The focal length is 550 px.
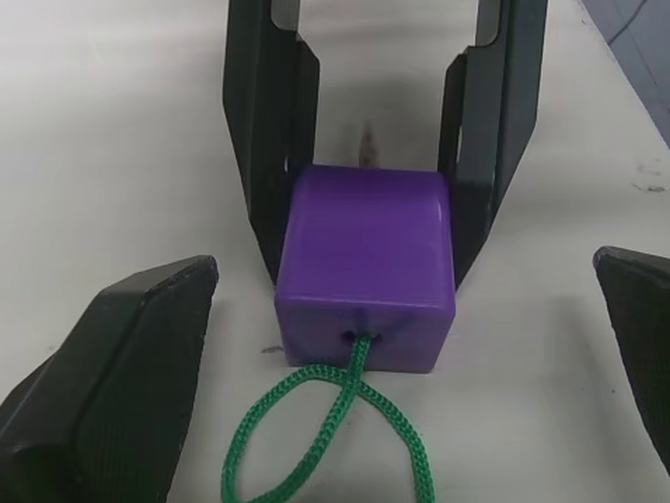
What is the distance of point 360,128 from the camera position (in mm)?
143

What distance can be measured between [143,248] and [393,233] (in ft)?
0.197

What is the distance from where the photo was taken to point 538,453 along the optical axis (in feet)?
0.328

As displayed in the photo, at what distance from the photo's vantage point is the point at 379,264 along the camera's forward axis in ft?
0.303

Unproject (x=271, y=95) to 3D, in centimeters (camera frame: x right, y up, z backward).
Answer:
(-1.2, 2.9, -10.2)

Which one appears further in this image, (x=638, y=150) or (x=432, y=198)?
(x=638, y=150)

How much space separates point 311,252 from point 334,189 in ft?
0.047

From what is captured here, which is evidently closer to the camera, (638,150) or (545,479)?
(545,479)

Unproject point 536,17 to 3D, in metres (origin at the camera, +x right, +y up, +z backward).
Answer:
(0.037, 0.043, -0.097)

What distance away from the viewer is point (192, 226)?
127 mm

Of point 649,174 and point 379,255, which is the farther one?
point 649,174

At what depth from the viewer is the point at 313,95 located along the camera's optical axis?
0.379ft

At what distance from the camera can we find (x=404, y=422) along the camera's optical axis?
102 mm

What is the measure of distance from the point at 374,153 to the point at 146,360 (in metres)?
0.084

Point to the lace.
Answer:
[323, 440]

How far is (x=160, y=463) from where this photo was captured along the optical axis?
2.93 inches

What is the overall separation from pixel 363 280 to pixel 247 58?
0.157ft

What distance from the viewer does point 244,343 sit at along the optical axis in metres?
0.111
